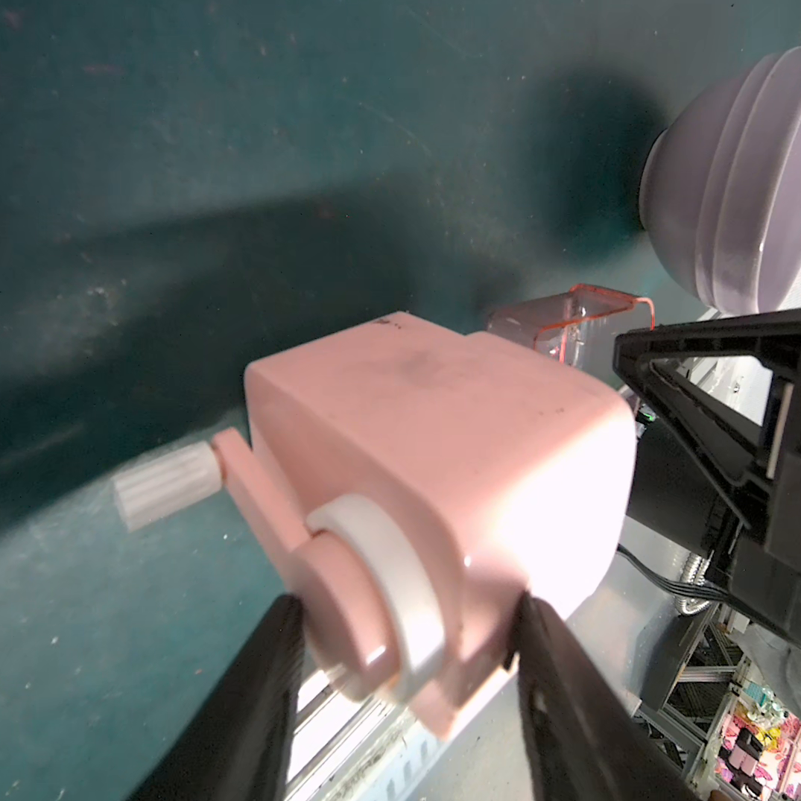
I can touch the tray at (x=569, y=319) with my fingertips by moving 5.9 centimetres right, 1.3 centimetres up and 10.7 centimetres forward.
